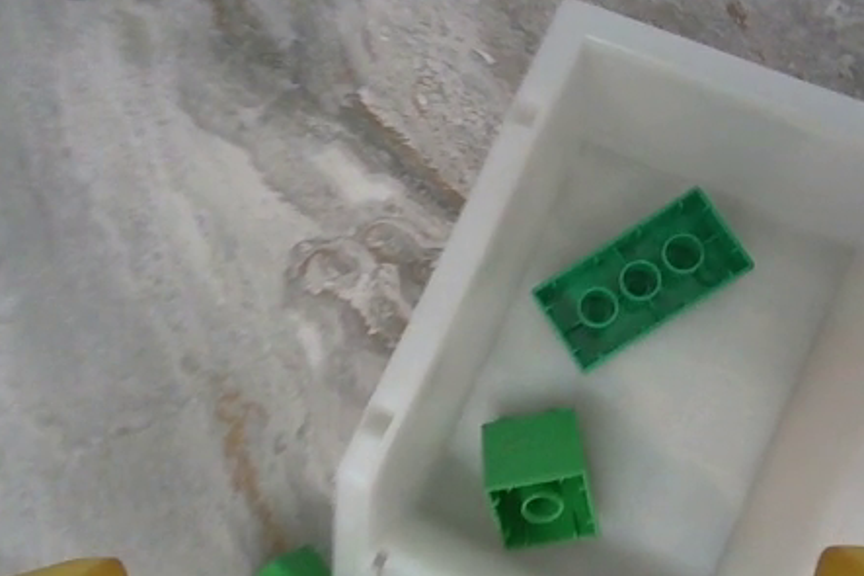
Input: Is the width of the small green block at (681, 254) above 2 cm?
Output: Yep.
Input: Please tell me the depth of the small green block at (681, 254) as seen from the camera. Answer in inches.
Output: Roughly 9.7 in.
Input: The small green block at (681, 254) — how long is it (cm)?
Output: Roughly 6.3 cm.
